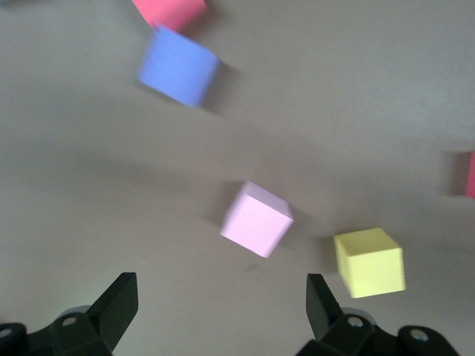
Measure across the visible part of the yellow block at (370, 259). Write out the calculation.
Physical span: about 8.2 cm
Endpoints: (365, 230), (376, 294)
Span in pixels = sqrt((376 - 365)^2 + (294 - 230)^2) = 65 px
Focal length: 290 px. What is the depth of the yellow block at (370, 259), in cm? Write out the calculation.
Distance = focal length * physical span / span in pixels = 290 * 8.2 / 65 = 36.6 cm
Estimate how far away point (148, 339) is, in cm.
47.2
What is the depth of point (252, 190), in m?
0.35
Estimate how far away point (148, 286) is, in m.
0.44
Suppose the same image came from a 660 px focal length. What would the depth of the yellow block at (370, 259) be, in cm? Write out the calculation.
Distance = focal length * physical span / span in pixels = 660 * 8.2 / 65 = 83.3 cm
